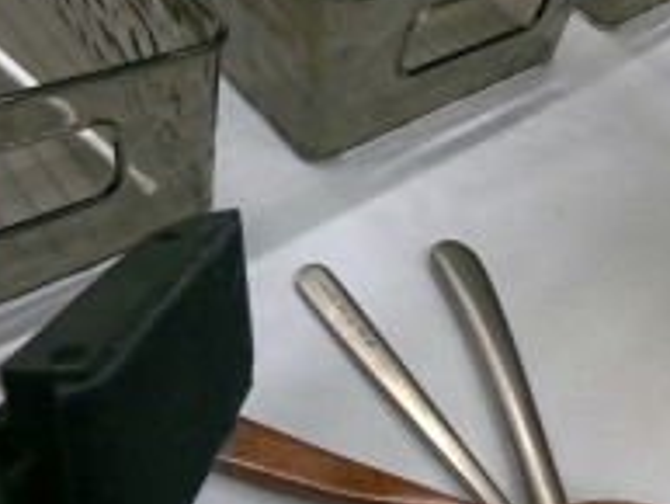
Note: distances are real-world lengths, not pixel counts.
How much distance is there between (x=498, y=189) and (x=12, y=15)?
20.4 cm

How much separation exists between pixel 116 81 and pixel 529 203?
164 millimetres

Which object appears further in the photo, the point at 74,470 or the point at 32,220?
the point at 32,220

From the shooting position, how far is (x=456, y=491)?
0.721 feet

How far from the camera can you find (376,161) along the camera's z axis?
0.298 metres

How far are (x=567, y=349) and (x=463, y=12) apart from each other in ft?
0.578

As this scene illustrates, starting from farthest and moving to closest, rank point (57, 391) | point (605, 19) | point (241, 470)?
point (605, 19)
point (241, 470)
point (57, 391)

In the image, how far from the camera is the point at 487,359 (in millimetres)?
242

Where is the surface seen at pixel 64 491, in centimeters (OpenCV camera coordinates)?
(-2.2, 2.0, 7.1)

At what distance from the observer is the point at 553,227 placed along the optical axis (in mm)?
288

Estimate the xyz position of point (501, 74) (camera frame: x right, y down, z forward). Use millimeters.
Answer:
(76, -80, 331)

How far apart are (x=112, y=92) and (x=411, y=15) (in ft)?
0.348

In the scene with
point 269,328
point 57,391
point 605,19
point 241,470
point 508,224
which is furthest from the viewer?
point 605,19

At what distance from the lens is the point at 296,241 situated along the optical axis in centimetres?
26.9

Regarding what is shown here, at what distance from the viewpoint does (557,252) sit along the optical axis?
0.921 ft

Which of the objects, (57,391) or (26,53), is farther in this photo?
(26,53)

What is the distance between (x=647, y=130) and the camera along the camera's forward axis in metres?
0.333

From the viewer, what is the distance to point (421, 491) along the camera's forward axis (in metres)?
0.203

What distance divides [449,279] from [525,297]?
0.030 meters

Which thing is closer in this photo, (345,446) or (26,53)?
(345,446)

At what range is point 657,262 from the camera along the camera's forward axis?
0.930 feet

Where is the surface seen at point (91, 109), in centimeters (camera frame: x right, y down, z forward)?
(-6.0, -3.6, 20.0)

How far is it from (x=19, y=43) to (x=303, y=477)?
0.204 m
